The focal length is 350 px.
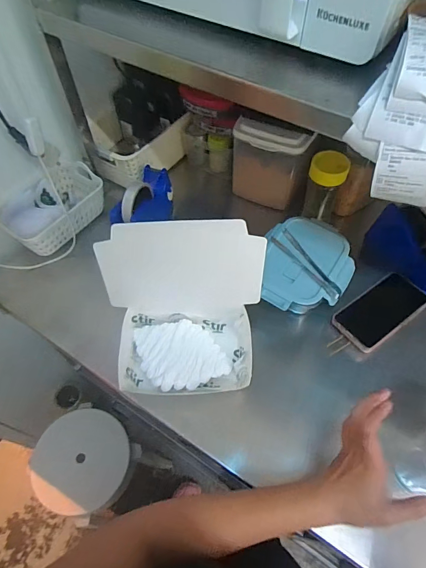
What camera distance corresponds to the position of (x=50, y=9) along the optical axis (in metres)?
0.54

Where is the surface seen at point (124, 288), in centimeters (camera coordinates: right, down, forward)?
(-13.5, 0.8, 52.9)

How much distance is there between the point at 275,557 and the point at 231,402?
216mm

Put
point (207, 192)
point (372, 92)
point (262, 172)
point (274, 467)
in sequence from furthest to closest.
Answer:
point (207, 192)
point (262, 172)
point (274, 467)
point (372, 92)

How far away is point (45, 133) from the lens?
0.67 m

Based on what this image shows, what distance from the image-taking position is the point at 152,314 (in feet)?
1.86

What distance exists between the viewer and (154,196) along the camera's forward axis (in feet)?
2.24

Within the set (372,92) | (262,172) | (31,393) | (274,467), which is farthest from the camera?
(31,393)

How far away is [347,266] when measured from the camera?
59.0cm

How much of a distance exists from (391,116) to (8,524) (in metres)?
1.41

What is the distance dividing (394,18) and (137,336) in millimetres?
495

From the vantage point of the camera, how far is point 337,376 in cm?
57.6

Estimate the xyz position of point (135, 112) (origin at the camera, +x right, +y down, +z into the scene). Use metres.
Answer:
(-0.171, -0.374, 0.788)

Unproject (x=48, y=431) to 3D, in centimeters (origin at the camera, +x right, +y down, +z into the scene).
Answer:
(-42.0, 37.7, 87.0)

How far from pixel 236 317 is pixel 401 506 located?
316mm

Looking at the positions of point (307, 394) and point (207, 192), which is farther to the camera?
point (207, 192)

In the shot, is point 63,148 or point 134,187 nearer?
point 134,187

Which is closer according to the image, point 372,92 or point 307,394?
point 372,92

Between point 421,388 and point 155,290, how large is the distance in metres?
0.47

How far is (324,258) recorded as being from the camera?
58.6 cm

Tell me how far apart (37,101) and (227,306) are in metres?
0.50

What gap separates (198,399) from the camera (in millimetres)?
546

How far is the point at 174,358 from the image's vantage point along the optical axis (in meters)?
0.53
